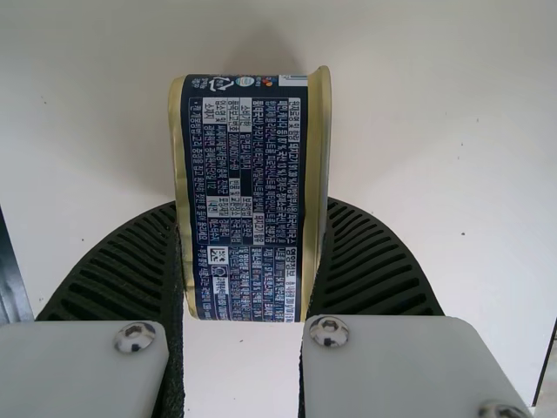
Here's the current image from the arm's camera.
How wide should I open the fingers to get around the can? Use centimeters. 4.7 cm
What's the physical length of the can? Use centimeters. 8.0 cm
